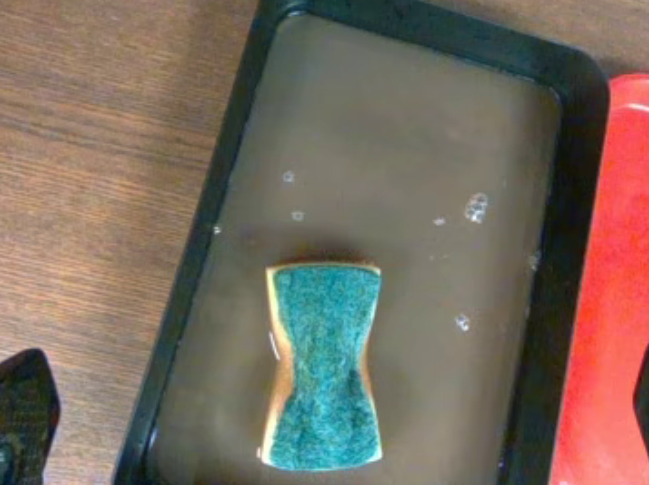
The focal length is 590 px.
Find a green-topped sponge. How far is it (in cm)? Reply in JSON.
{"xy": [322, 438], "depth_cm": 26.6}
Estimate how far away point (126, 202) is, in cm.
29.7
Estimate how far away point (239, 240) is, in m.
0.301
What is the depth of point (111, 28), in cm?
31.4
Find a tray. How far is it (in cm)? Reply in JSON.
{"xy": [419, 122], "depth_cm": 32.9}
